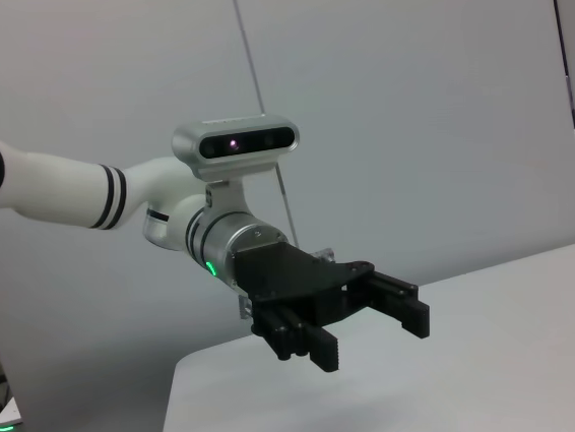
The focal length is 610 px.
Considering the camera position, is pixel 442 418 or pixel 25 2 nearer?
pixel 442 418

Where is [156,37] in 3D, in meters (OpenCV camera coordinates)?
(-0.165, -0.226, 0.782)

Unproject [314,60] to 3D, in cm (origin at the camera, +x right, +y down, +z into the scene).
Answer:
(3.5, -20.5, 80.8)

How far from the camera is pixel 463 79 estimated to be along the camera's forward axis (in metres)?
0.831

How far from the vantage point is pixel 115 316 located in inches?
32.80

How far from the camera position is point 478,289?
0.798 metres

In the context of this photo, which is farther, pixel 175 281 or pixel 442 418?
pixel 175 281

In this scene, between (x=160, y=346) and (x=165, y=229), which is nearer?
(x=165, y=229)

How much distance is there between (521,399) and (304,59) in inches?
19.23

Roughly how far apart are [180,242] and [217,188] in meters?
0.070

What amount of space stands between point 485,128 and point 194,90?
39.8cm

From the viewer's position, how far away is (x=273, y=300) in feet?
1.367

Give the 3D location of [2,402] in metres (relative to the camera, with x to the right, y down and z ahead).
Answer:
(-1.353, 0.884, 2.974)

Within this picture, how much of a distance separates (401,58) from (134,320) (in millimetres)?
502

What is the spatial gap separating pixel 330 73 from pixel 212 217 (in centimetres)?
37.9

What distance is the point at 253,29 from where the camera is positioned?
79.2 centimetres

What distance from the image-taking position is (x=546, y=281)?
30.32 inches

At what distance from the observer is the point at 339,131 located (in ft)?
2.723

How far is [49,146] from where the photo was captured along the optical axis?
79.3 cm

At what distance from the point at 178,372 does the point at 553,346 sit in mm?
440

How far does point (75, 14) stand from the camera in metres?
0.768
